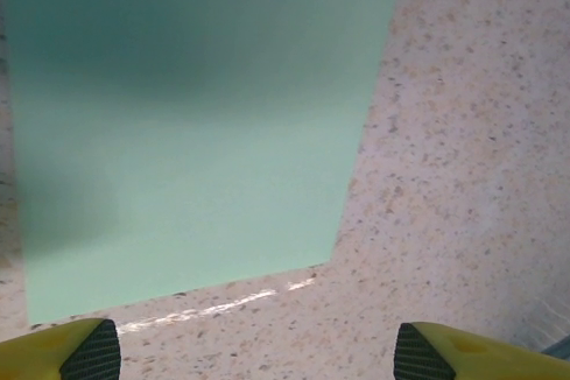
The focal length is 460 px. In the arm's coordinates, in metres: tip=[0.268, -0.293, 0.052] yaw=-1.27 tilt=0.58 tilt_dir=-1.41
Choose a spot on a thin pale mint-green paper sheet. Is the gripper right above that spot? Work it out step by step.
Thin pale mint-green paper sheet: at (197, 35)
Going straight down, the gripper lands at: (173, 233)
Error right in the picture ~ 0.011 m
Error up in the picture ~ 0.052 m
Picture right, in the arm's axes = (cos(yaw), sin(yaw)) = (cos(-1.27), sin(-1.27)) = (0.296, -0.955)
Picture up, in the arm's axes = (-sin(yaw), cos(yaw)) = (0.955, 0.296)
Move = error right * picture right + error up * picture up = 0.011 * (0.296, -0.955) + 0.052 * (0.955, 0.296) = (0.053, 0.005) m
New position = tip + move = (0.268, -0.293) + (0.053, 0.005) = (0.321, -0.288) m
Distance to move = sqrt(0.053**2 + 0.005**2) = 0.053 m
Lined up (within 0.02 m)? 0.053 >= 0.02, so no
